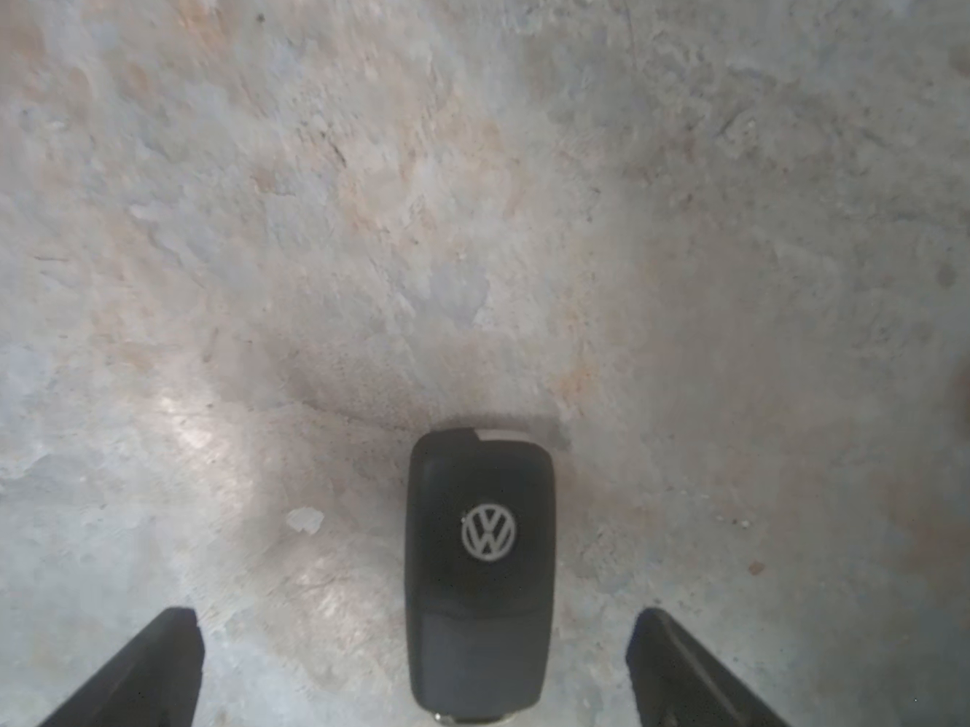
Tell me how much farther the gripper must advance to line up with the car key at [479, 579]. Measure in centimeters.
1.4 cm
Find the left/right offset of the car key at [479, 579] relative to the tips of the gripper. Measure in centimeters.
right by 1.4 cm
